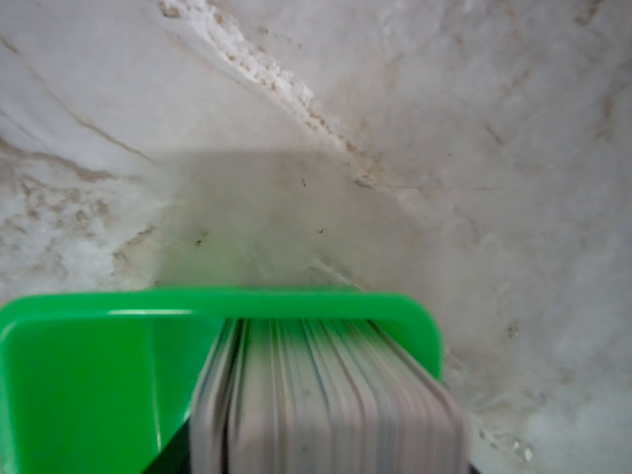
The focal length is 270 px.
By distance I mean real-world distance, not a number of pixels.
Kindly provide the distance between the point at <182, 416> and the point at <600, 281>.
about 159 millimetres
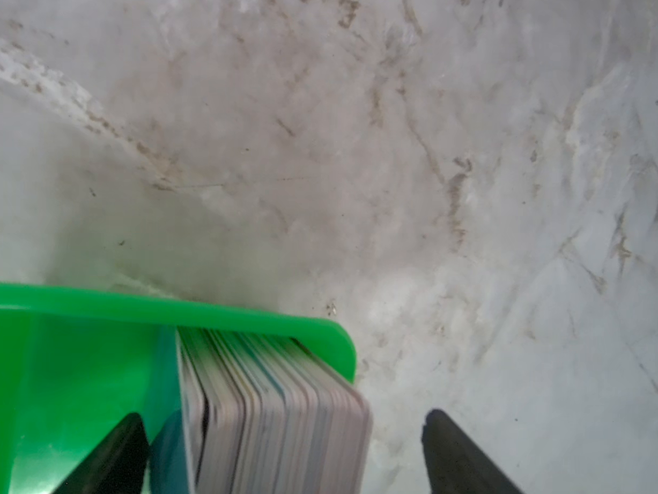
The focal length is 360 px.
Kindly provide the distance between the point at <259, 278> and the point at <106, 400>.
about 60 millimetres
